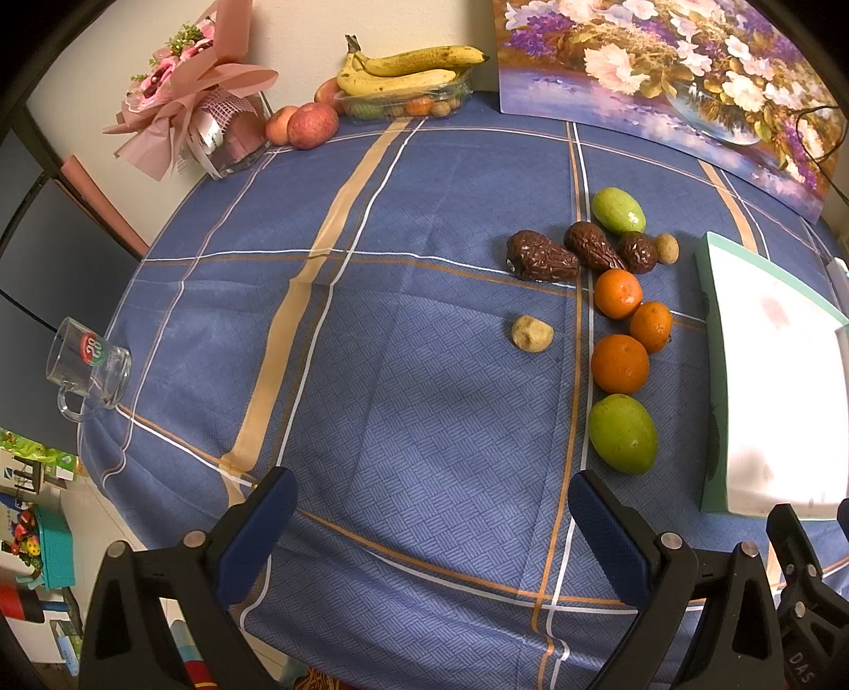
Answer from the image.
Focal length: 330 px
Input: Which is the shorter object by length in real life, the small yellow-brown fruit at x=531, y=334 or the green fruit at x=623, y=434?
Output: the small yellow-brown fruit
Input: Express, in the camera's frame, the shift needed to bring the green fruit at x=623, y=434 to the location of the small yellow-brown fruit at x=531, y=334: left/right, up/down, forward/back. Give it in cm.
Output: left by 4.1 centimeters; up by 5.6 centimeters; forward by 4.1 centimeters
